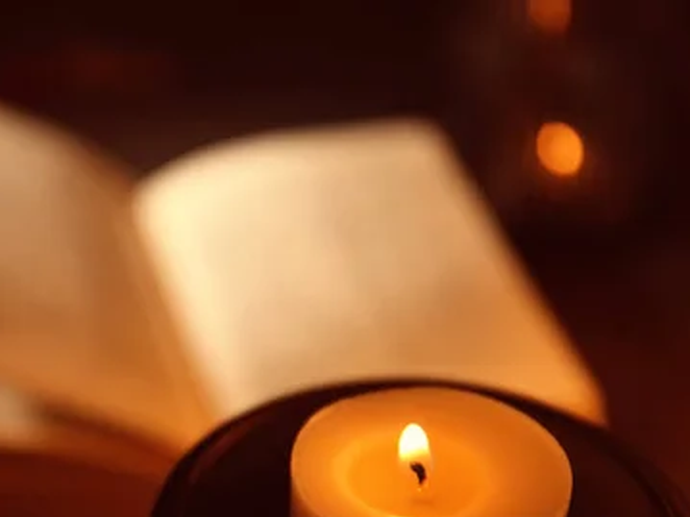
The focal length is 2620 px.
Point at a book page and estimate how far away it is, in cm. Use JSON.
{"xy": [348, 268], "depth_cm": 64.2}
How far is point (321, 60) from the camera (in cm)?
80.3
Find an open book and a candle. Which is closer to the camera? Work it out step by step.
Open book: pixel (81, 337), depth ~ 57.8 cm
Candle: pixel (429, 502), depth ~ 39.1 cm
Depths: 39.1 < 57.8
Answer: candle
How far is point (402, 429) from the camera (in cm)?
40.3
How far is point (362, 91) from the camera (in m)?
0.782
